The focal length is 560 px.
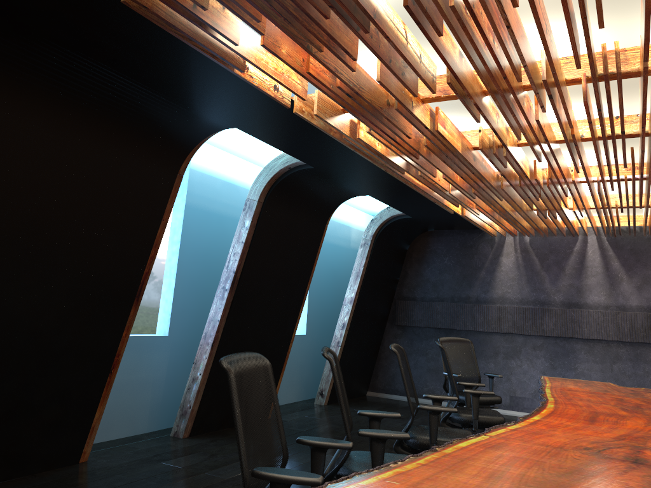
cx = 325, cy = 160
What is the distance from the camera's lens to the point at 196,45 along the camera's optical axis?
10.9 feet

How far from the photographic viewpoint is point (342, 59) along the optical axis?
332 cm

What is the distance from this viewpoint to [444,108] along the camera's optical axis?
5.80m

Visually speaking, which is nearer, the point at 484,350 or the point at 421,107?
the point at 421,107

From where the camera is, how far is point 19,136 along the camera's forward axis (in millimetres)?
3994

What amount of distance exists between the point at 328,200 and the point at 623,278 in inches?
199

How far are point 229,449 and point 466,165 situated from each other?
382 centimetres

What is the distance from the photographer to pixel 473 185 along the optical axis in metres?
6.29

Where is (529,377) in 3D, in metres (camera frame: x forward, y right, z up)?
(9.13, 3.35, -3.56)

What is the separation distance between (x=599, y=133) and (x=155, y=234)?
13.6ft

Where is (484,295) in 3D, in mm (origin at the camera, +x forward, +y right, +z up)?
(9805, 2790, -2382)

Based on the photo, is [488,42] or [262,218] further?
[262,218]

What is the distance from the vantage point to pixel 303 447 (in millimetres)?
6097

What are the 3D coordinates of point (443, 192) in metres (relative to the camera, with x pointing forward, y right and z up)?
(6.68, 1.41, -0.38)

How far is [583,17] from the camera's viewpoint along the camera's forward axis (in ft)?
8.94

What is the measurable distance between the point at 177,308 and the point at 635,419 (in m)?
4.95

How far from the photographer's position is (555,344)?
29.8 feet

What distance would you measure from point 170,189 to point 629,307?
7401mm

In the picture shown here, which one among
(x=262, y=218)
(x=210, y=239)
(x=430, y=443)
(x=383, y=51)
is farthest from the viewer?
(x=210, y=239)

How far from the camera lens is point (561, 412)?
426cm

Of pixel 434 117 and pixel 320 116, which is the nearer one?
pixel 320 116

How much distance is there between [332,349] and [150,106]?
5.94 meters

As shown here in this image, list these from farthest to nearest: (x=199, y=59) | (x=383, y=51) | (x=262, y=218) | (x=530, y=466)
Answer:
1. (x=262, y=218)
2. (x=199, y=59)
3. (x=383, y=51)
4. (x=530, y=466)
